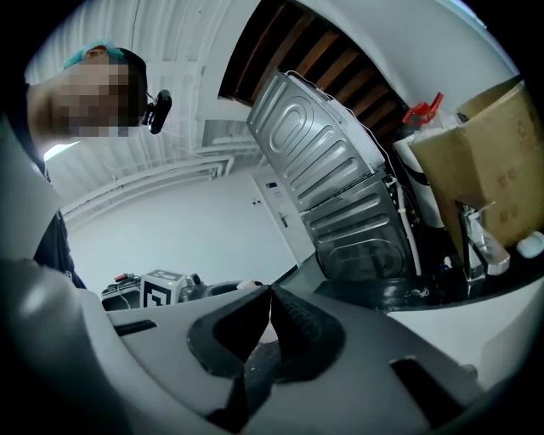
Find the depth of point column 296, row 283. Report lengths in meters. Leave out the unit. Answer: 2.223
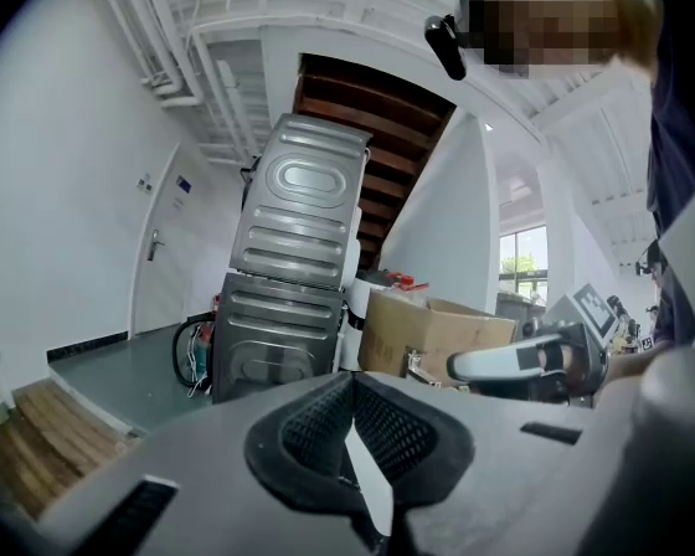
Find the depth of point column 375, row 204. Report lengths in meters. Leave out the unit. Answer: 2.001
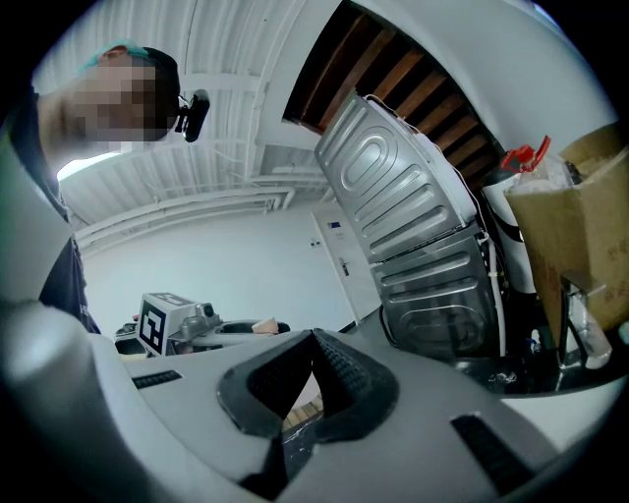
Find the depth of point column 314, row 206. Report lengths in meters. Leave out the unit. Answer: 2.653
